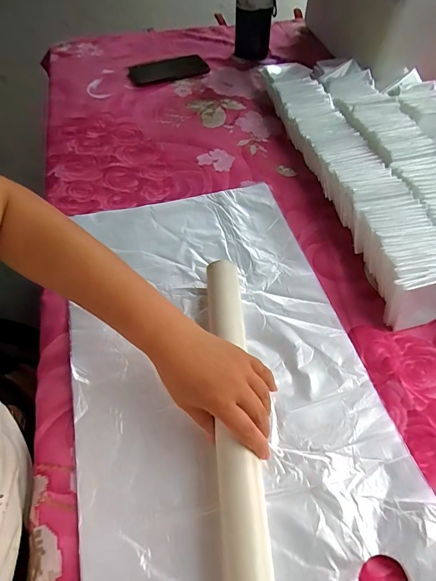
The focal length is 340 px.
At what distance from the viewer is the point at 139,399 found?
36.3 centimetres

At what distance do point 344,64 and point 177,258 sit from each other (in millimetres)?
502

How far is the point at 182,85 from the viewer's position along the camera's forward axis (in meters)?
0.674

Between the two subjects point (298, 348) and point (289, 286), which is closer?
point (298, 348)

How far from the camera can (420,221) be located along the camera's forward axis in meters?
0.439

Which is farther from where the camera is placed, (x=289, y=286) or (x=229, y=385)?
(x=289, y=286)

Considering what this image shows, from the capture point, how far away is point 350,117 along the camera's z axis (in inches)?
21.91

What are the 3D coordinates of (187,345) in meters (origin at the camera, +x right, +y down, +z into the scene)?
(-0.027, 0.049, 0.308)

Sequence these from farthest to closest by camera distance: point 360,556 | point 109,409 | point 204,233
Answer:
point 204,233, point 109,409, point 360,556

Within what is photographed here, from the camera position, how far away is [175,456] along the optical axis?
336mm

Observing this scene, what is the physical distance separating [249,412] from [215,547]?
0.112 metres

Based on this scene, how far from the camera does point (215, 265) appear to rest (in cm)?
41.3

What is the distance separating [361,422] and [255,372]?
12.9 cm

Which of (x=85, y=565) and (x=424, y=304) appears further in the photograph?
(x=424, y=304)

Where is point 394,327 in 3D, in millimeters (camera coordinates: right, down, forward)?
(211, 45, 402)

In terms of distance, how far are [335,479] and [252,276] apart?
0.241 meters

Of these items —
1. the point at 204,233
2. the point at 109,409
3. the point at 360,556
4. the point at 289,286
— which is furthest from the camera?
the point at 204,233

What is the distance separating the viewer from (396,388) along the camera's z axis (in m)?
0.368

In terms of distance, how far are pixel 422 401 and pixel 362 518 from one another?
13.6 cm

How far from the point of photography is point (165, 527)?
0.305m

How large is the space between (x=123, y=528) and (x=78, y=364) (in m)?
0.165

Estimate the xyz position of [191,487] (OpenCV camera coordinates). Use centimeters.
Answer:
(-2.4, 18.1, 32.0)

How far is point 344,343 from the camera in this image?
1.282 feet
